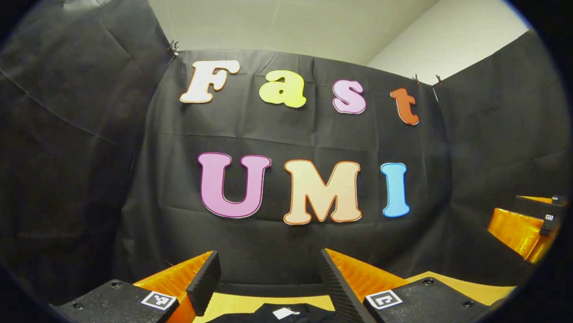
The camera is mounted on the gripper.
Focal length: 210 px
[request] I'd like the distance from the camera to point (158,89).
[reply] 0.87 metres.
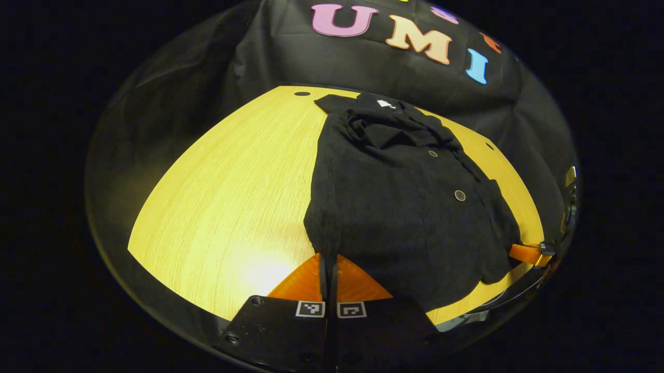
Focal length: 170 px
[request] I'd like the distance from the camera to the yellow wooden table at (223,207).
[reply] 0.16 metres.
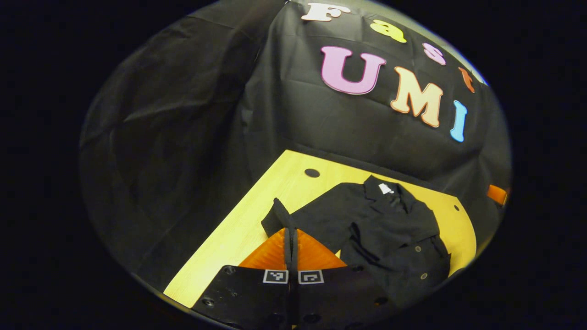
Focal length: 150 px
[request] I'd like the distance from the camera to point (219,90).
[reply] 0.42 metres.
